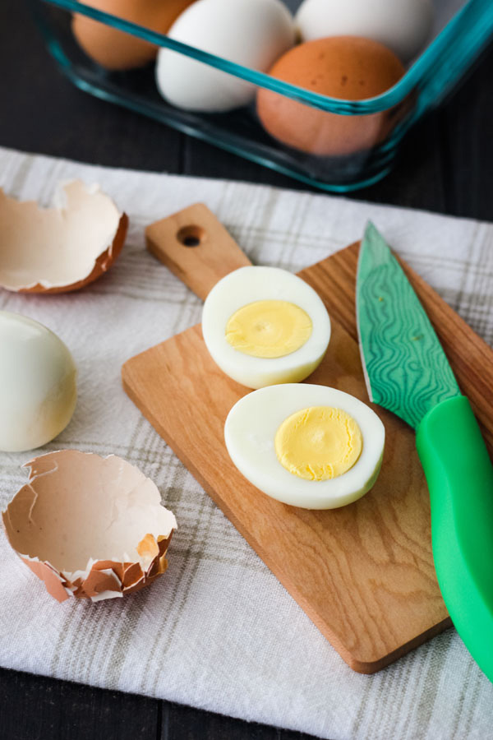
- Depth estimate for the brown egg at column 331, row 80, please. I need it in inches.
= 18.1
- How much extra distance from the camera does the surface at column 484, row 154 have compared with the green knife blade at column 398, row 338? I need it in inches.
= 4.3
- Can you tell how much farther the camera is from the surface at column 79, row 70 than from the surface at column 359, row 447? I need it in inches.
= 6.1
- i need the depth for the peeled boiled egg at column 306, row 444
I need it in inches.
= 15.1
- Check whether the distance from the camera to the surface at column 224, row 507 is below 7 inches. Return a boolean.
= false
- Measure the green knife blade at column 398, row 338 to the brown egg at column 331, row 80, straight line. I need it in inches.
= 4.1
